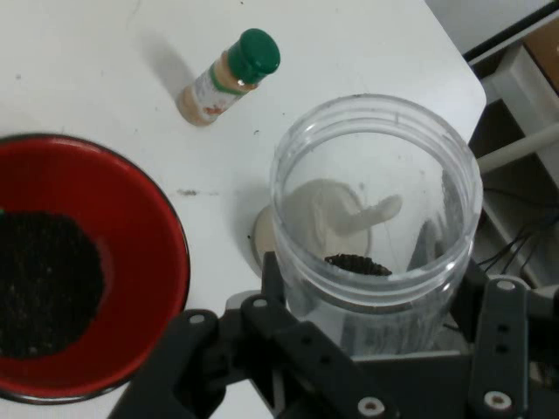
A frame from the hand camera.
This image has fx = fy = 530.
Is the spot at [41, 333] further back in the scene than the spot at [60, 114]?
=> no
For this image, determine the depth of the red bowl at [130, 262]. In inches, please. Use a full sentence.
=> Relative to the camera, the red bowl at [130, 262] sits at a depth of 14.1in.
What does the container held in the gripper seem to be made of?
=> Clear plastic or glass
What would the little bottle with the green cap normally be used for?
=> It looks like a bottle for storing and sprinkling spices or seasoning.
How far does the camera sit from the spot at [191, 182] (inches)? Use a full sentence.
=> Relative to the camera, the spot at [191, 182] sits at a depth of 17.2in.
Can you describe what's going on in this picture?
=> A black gripper is holding a clear, open jar with a little dark material inside, above a white table. On the left is a red bowl with a dark rim and dark, loose contents, and a small green-capped bottle stands farther back. Some cables and other items can be seen beyond the table's edge on the right.
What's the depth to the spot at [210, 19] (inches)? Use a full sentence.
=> The distance between the lens and the spot at [210, 19] is 20.0in.
